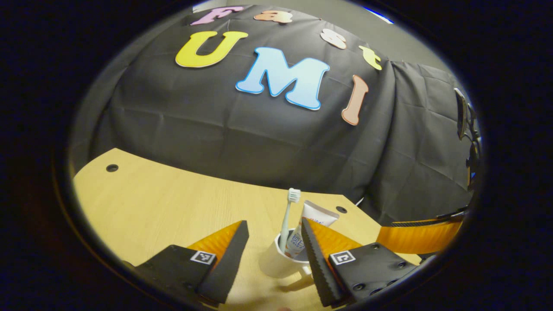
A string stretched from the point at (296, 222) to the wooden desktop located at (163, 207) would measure 41cm.
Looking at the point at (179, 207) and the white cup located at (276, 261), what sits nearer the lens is the white cup located at (276, 261).
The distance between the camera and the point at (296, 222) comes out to 41cm.
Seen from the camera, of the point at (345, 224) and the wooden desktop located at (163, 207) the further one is the point at (345, 224).
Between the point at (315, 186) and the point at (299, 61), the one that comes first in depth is the point at (299, 61).
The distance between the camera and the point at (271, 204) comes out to 48cm.
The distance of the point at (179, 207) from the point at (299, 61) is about 85cm.
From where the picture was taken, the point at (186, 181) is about 42cm away.
